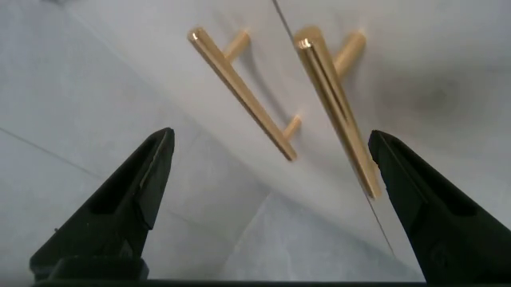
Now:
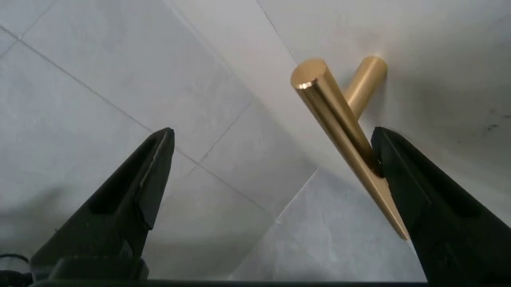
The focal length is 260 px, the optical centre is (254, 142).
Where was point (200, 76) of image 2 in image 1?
[145, 112]
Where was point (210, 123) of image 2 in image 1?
hidden
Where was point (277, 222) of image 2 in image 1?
[236, 248]
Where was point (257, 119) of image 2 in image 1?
[208, 149]
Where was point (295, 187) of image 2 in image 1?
[251, 212]
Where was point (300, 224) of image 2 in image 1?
[259, 248]
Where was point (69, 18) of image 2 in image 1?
out of view
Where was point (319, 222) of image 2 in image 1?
[278, 244]
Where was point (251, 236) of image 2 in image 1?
[211, 266]
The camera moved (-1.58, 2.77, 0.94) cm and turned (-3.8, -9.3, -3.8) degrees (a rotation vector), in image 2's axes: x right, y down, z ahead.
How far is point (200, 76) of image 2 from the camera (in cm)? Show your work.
In image 1: (145, 112)
Lens distortion: small
Corrected for the turn = (145, 112) rotated by (3.8, 9.3, 3.8) degrees = (194, 91)
Disparity in y = 91 - 76 = 15 px
Pixels from centre = 91 - 142 = -51 px
Depth = (focal length * move down - pixels from centre * move ahead) / disparity = (260 * 2.77 - (-51) * 0.94) / 15 = (720.2 - (-47.94)) / 15 = 768.14 / 15 = 51.2 cm
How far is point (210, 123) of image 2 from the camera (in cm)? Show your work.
In image 1: hidden, so can't triangulate
Depth by eye: about 58.7 cm
